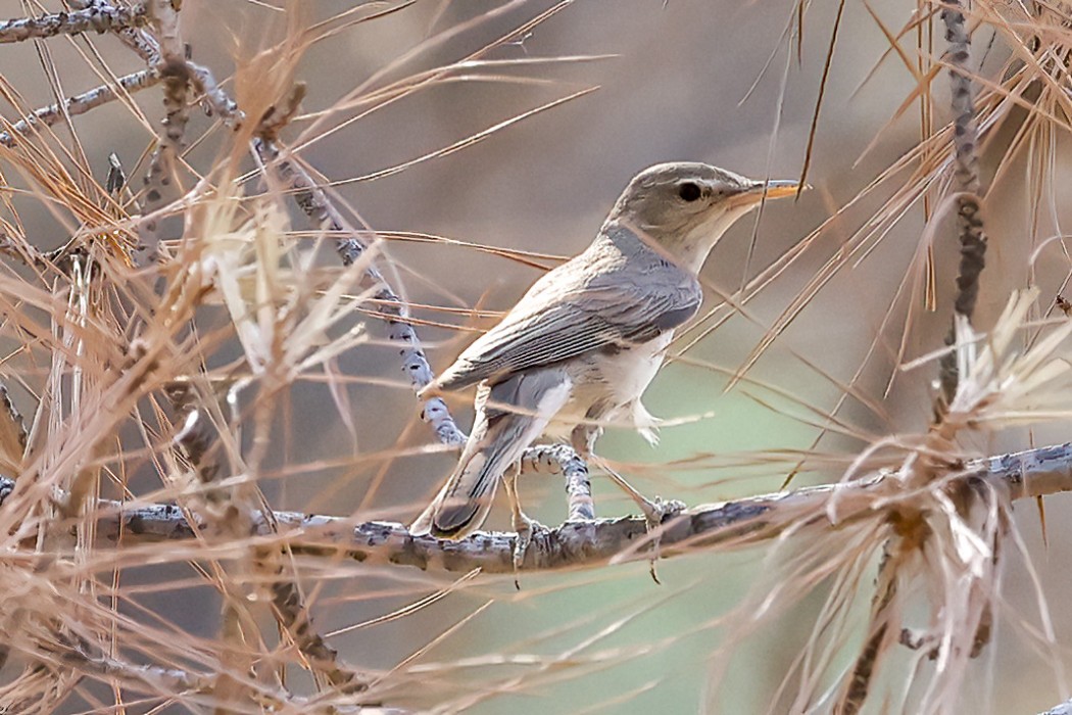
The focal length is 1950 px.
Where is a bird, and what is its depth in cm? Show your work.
Position in the image: (590, 332)
Edge pixels: (416, 535), (728, 172)
Apparent span = √((728 - 416)² + (535 - 172)²) = 479 px
Real span ≈ 11.8 cm
Distance from the camera = focal length × real span / apparent span = 1950 × 11.8 / 479 = 48.0 cm
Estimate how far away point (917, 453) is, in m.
0.306
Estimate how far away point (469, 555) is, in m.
0.397
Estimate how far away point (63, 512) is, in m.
0.317
